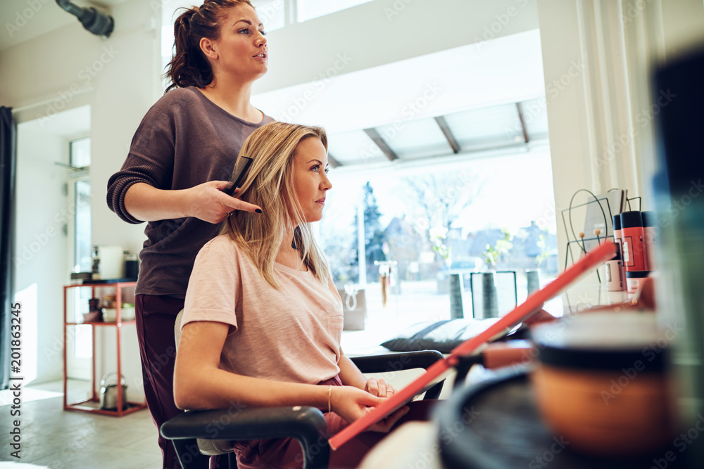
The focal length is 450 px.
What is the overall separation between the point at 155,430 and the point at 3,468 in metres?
0.84

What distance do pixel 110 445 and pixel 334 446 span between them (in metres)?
3.06

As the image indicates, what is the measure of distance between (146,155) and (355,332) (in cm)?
359

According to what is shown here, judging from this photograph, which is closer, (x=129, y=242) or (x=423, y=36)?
(x=423, y=36)

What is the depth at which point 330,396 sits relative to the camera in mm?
774

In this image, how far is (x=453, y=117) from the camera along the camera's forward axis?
489cm

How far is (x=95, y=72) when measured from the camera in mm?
4113

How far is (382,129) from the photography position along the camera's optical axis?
5.26m

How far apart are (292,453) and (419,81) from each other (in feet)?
10.4

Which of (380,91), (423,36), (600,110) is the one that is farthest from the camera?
(380,91)

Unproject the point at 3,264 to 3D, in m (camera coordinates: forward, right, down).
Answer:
(4.43, -3.46, 0.30)

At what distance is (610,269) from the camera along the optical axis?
4.38 ft

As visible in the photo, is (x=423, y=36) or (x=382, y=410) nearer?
(x=382, y=410)

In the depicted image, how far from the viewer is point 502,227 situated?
551 cm

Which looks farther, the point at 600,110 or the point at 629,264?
the point at 600,110

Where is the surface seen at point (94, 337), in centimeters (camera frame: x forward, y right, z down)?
(386, -223, 89)

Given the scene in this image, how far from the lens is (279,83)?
3549 millimetres

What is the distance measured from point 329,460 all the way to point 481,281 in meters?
3.36

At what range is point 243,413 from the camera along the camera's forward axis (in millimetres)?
681

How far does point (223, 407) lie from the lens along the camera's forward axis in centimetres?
79

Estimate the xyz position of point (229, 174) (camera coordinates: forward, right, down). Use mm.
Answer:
(1335, -368, -179)

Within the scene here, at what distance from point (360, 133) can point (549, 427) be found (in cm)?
515

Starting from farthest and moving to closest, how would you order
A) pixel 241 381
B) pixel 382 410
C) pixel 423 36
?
pixel 423 36 → pixel 241 381 → pixel 382 410
